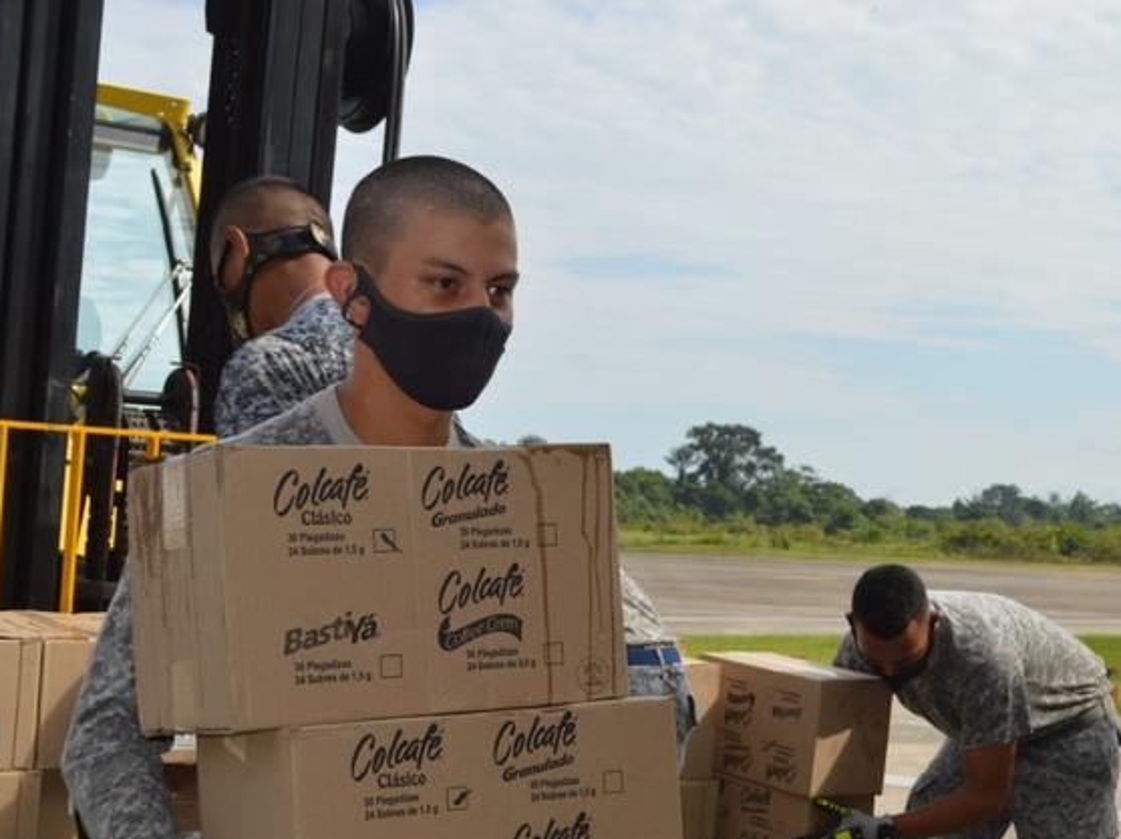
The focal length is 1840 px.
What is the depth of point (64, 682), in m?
4.266
